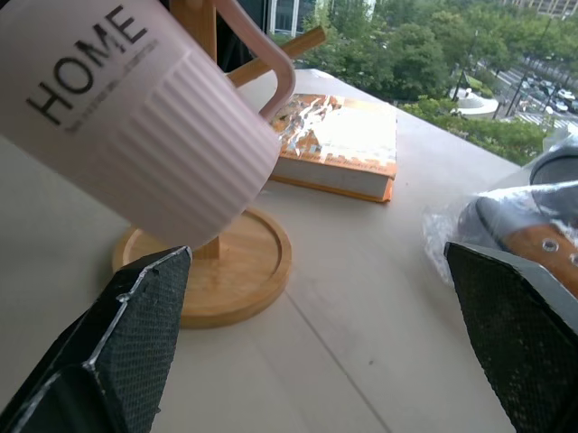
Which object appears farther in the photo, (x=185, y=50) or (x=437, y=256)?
(x=437, y=256)

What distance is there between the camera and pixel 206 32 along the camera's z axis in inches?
6.82

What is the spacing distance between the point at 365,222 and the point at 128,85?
0.751 ft

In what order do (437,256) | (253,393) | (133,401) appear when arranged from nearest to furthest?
(133,401) < (253,393) < (437,256)

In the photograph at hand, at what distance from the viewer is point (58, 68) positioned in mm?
114

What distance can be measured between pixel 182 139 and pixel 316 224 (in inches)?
7.05

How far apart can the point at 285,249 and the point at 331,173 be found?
0.358 feet

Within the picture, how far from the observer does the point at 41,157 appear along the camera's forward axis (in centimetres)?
13.2

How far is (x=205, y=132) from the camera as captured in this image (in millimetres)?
145

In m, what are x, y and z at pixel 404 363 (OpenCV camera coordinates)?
(0.065, 0.080, 0.193)

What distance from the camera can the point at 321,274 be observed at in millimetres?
248

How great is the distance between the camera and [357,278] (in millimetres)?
247

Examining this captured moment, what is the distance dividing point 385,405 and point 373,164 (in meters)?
0.22

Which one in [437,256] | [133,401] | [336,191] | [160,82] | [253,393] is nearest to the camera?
[133,401]

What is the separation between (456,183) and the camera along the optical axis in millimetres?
362

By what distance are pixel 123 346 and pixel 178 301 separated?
30mm

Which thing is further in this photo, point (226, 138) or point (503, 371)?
point (226, 138)

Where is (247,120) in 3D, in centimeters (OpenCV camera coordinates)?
(-1.7, -4.4, 16.2)

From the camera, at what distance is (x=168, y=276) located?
0.09m

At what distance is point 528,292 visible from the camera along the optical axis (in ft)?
0.22

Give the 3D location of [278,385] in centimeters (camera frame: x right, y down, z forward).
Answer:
(-0.3, 8.7, 18.2)

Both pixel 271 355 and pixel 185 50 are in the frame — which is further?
pixel 271 355
